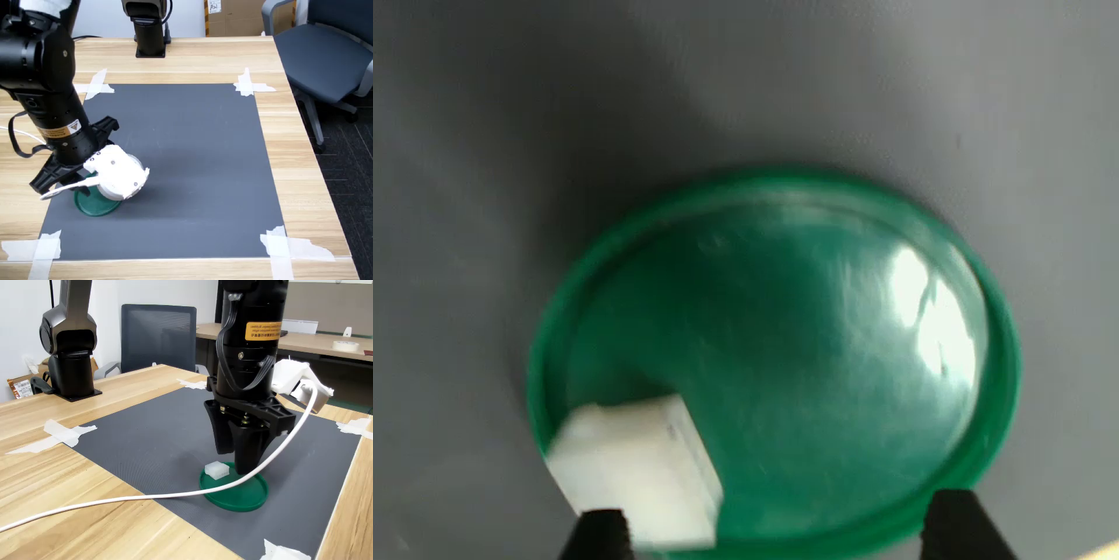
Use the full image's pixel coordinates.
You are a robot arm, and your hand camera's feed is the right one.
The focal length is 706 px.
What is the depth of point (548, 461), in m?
0.132
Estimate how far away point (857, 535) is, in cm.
15.4
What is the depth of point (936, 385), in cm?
13.6
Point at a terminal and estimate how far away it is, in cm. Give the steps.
Location: (638, 468)
Edge pixels: (560, 488), (714, 468)
Size in pixels = √((714 - 560)² + (488 - 468)²) = 155 px
True size ≈ 2.9 cm
Distance from the camera = focal length × true size / size in pixels = 706 × 2.9 / 155 = 13.2 cm
